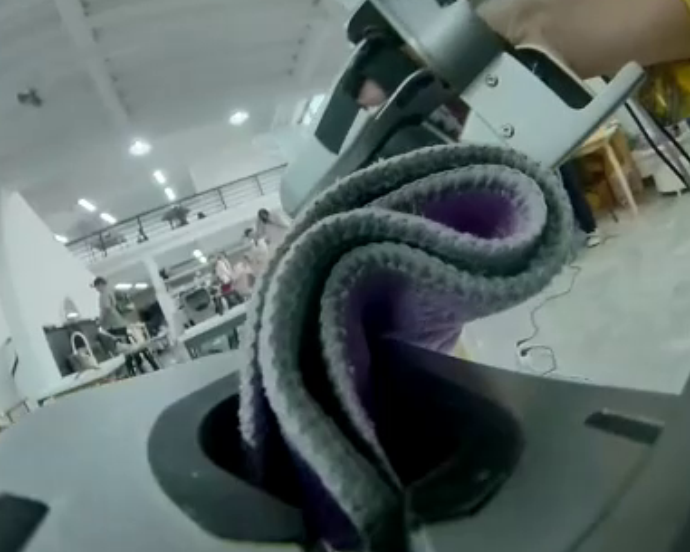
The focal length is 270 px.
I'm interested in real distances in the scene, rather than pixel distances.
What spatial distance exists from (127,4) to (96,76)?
573 millimetres

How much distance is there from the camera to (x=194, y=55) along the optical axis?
1632 millimetres

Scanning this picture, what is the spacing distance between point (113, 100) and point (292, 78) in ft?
6.52

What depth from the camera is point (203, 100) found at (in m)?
2.21

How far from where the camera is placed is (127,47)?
1198 mm

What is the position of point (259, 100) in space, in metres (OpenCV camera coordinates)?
(-0.933, -1.905, 2.503)

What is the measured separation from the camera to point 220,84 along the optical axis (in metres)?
2.17

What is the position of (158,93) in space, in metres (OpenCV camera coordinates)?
(-1.766, -1.638, 1.841)

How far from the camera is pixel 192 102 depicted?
215.8cm

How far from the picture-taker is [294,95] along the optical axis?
2692mm

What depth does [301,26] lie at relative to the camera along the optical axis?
6.123ft

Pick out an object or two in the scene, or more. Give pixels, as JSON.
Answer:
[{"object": "cloth", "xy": [368, 286]}]

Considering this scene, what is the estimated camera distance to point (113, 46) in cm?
110.7
